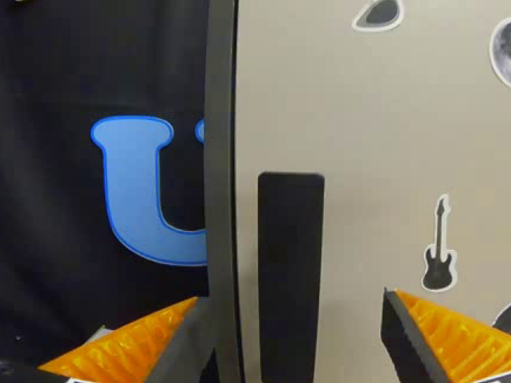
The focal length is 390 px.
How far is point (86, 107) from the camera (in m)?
0.591
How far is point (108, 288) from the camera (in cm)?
58.0
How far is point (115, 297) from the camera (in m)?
0.580
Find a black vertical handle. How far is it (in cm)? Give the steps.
Location: (290, 193)
Edges: (258, 278), (320, 280)
Size in pixels = √((320 - 258)² + (280 - 278)²) = 62 px
Actual size ≈ 3.2 cm
Depth = focal length · actual size / size in pixels = 390 · 3.2 / 62 = 20.1 cm
